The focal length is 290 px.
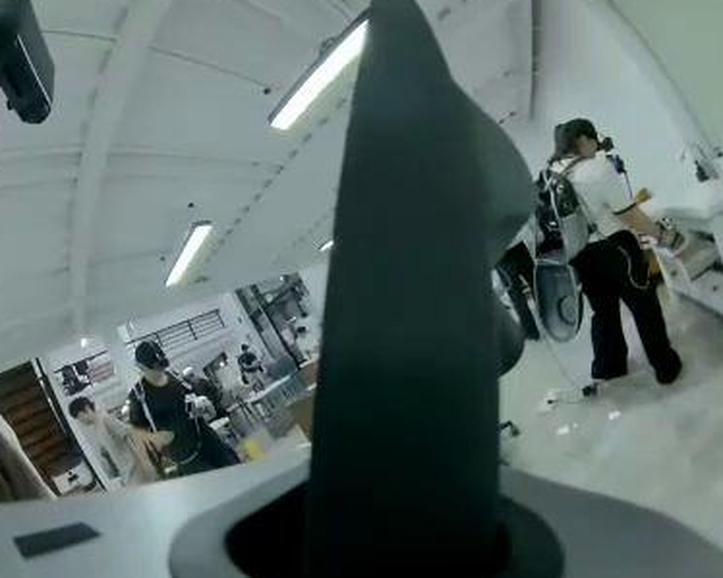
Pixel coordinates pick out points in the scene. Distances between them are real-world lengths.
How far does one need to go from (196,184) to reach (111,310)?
239.0 cm

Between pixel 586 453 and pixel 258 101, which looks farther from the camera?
pixel 258 101

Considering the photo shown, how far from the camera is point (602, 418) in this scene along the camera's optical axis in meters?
1.18

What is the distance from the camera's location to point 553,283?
4.482 feet

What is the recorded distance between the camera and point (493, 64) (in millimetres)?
2899

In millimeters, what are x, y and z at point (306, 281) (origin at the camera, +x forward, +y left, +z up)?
(5634, 1074, 152)

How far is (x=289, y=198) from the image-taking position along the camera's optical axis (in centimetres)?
374.4

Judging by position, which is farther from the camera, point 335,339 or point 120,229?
point 120,229

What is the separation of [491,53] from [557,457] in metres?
3.88

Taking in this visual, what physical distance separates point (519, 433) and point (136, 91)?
3.05m

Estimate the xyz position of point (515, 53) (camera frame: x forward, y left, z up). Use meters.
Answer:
(2.776, -1.846, 2.928)

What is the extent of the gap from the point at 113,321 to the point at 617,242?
5170 mm

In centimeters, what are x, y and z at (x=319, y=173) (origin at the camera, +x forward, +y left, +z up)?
(355.1, 53.0, 146.6)

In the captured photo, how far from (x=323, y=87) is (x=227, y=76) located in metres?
0.64

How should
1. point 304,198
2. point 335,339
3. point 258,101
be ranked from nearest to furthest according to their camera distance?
point 335,339 < point 258,101 < point 304,198

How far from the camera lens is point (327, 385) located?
0.211 ft

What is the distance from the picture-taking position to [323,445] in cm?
6.2

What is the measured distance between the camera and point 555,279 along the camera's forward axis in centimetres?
135.3

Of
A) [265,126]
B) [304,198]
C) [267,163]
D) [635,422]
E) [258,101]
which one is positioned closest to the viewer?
[635,422]

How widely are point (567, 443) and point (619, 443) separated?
277mm

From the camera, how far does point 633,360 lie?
4.543ft

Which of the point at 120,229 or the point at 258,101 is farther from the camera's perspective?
the point at 120,229

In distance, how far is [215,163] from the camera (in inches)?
92.16
